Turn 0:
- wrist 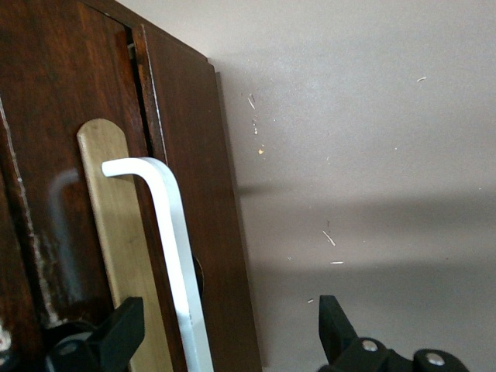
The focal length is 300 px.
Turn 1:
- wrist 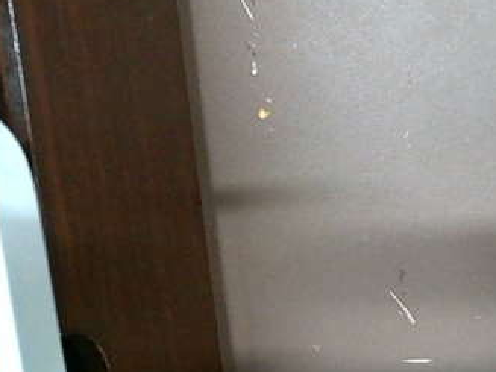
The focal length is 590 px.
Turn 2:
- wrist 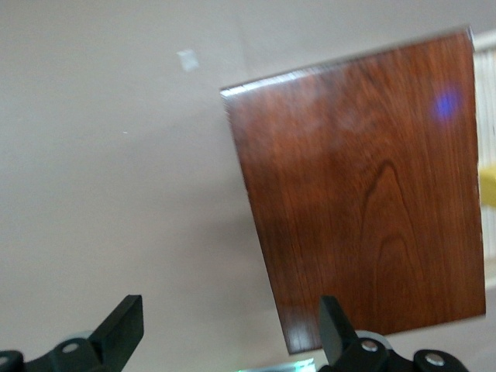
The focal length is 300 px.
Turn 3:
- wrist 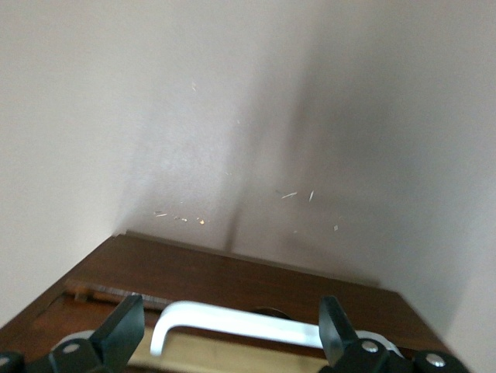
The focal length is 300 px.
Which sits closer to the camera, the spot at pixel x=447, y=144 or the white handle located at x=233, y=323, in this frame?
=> the white handle located at x=233, y=323
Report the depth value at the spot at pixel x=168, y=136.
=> ~0.309 meters
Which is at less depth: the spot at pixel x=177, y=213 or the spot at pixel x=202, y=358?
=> the spot at pixel x=202, y=358
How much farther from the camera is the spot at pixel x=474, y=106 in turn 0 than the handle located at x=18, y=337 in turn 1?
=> 0.108 meters
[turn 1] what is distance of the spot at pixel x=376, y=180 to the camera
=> ~0.239 meters
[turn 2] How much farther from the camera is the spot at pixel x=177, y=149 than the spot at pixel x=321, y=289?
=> ~0.164 meters
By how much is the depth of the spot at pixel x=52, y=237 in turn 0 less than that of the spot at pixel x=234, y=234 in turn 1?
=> 0.148 meters
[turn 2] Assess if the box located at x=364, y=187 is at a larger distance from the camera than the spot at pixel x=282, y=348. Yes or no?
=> no
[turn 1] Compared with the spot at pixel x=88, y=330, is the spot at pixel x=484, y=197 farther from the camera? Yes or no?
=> yes
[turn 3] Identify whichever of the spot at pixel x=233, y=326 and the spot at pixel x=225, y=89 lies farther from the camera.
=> the spot at pixel x=225, y=89
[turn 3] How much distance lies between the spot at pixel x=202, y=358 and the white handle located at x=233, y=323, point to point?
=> ~0.032 meters
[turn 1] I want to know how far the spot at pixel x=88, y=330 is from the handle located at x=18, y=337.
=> ~0.060 meters
